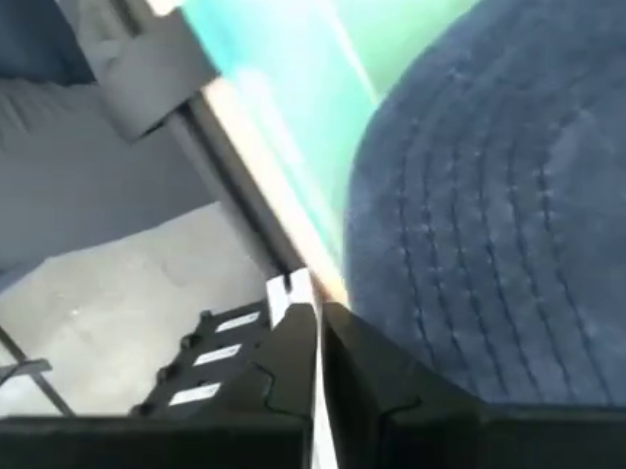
<question>depth from camera for the spot at pixel x=269, y=379
(A) 142 mm
(B) 299 mm
(C) 67 mm
(D) 629 mm</question>
<answer>C</answer>
<question>How much further away from here is the spot at pixel x=545, y=95 than the spot at pixel x=382, y=347?
(A) 26 mm
(B) 14 mm
(C) 7 mm</question>
<answer>A</answer>
<question>Quick check: how far is the spot at pixel x=558, y=87 from the spot at pixel x=269, y=379?
(A) 9 mm
(B) 19 mm
(C) 86 mm
(D) 40 mm</question>
<answer>C</answer>
<question>What distance separates the spot at pixel x=429, y=241 from the camera?
(A) 52 mm
(B) 104 mm
(C) 26 mm
(D) 13 mm</question>
<answer>B</answer>
<question>Okay, the spot at pixel x=246, y=395 versus the spot at pixel x=564, y=312: which one's closer to the camera?
(A) the spot at pixel x=564, y=312
(B) the spot at pixel x=246, y=395</question>
<answer>B</answer>
<question>depth of the spot at pixel x=558, y=87
(A) 362 mm
(B) 239 mm
(C) 105 mm
(D) 159 mm</question>
<answer>C</answer>
<question>Could you work out the distance between the spot at pixel x=545, y=95 and the spot at pixel x=429, y=241?
(A) 12 mm
(B) 40 mm
(C) 22 mm
(D) 72 mm</question>
<answer>B</answer>
